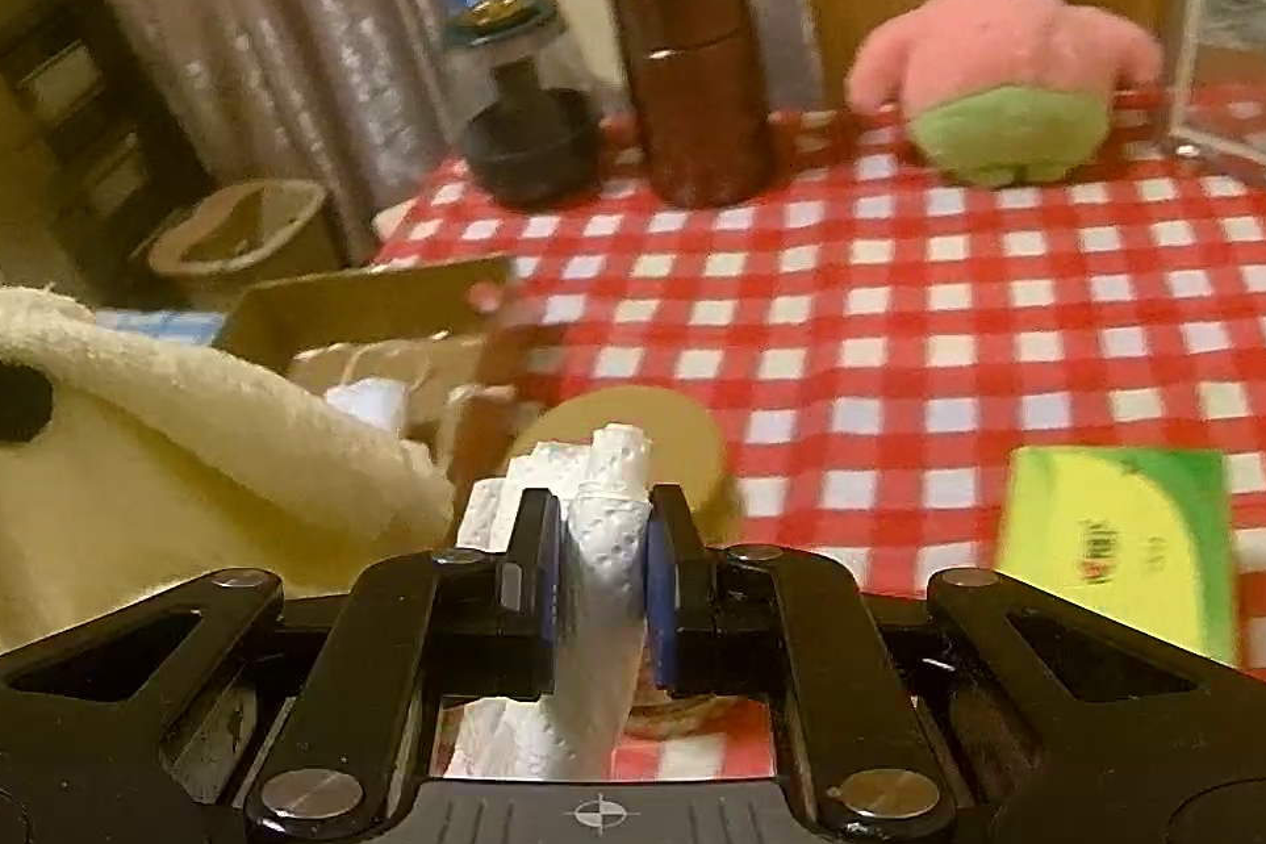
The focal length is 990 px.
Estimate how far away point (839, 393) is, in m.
0.572
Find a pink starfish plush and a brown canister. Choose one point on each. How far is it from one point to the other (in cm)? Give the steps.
Pink starfish plush: at (998, 74), depth ≈ 63.7 cm
Brown canister: at (684, 15), depth ≈ 70.1 cm
Offset in the image plane ≈ 22.2 cm
Depth offset = 70.1 - 63.7 = 6.4 cm
Straight-line distance = sqrt(offset in the image plane^2 + depth offset^2) = sqrt(22.2^2 + 6.4^2) = 23.1 cm
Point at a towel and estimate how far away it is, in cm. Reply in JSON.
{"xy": [604, 471], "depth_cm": 13.7}
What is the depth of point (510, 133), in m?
0.811
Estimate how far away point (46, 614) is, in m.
0.201
